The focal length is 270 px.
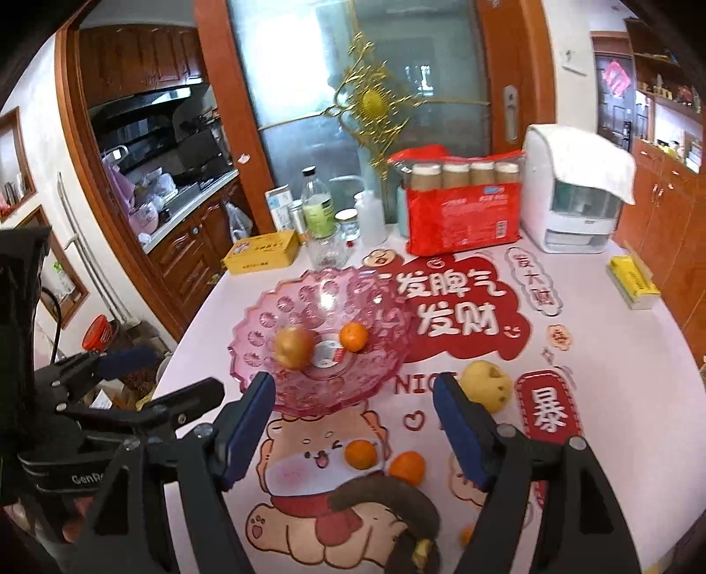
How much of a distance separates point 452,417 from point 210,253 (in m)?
1.794

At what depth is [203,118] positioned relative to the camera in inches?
63.07

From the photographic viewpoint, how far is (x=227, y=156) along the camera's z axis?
1813 mm

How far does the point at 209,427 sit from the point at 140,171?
2.204m

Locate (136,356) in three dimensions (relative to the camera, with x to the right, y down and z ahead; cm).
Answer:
(-17.3, 4.1, 15.9)

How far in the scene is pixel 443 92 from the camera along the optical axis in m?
0.478

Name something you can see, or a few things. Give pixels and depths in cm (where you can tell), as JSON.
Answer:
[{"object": "pale yellow pear-like fruit", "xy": [486, 387], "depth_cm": 28.1}, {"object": "pink scalloped translucent plastic bowl", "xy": [265, 318], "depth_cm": 44.4}, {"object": "round white table", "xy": [618, 353]}, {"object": "reddish-yellow apple", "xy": [294, 347], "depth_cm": 38.4}, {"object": "small orange tangerine", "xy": [353, 336], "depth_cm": 39.8}]

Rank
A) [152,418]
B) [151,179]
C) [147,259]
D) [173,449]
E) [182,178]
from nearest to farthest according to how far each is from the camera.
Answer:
[173,449] < [152,418] < [147,259] < [151,179] < [182,178]

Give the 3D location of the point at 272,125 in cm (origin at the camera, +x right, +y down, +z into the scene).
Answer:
(-21.5, -47.1, 57.3)

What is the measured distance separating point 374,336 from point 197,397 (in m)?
0.319

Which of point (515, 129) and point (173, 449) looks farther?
point (515, 129)

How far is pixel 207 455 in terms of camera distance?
65 mm

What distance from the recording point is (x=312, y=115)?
55.6 cm

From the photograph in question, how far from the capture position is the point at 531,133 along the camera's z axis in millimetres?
408

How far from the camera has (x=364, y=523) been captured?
0.235 metres

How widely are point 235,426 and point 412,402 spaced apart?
12.12 inches

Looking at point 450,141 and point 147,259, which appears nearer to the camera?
point 450,141

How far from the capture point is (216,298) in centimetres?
60.0
